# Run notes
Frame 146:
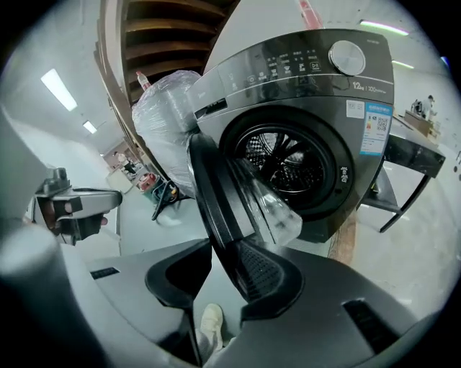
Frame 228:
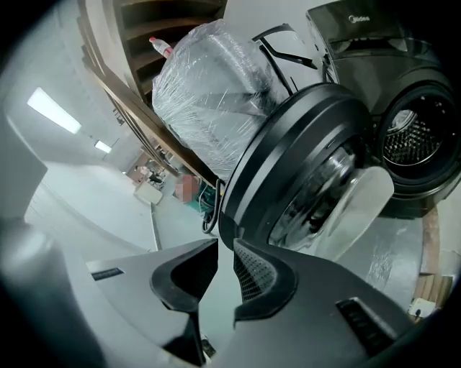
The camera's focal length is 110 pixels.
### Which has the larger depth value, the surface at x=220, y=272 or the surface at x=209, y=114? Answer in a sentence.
The farther one is the surface at x=220, y=272.

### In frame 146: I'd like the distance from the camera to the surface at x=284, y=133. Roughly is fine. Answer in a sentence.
I'd estimate 24 cm.

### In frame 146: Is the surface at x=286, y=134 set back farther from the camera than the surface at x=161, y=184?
nope

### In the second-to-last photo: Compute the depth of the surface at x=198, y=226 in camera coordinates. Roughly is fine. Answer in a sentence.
That's 92 cm.

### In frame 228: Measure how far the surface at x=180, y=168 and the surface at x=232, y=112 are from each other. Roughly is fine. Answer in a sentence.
That's roughly 125 cm.

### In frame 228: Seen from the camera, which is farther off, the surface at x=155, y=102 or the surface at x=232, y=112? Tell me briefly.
Farther: the surface at x=155, y=102

